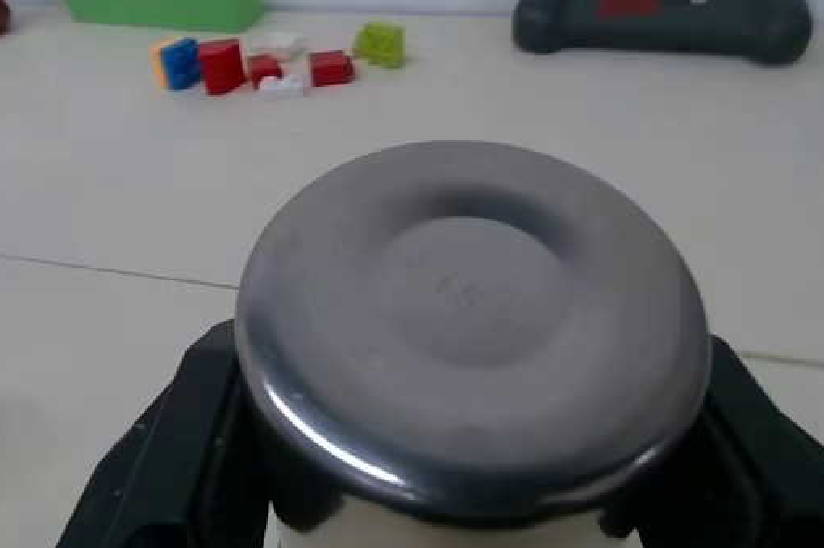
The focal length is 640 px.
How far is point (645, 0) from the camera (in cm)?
46.0
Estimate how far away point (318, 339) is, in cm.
6.1
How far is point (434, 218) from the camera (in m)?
0.070
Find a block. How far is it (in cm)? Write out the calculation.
Pixel: (221, 62)
Edge pixels: (217, 41), (226, 92)
Span in the image = √((226 - 217)² + (92 - 41)²) = 52 px
Real span ≈ 3.5 cm
Depth = focal length × real span / span in the image = 640 × 3.5 / 52 = 43.1 cm
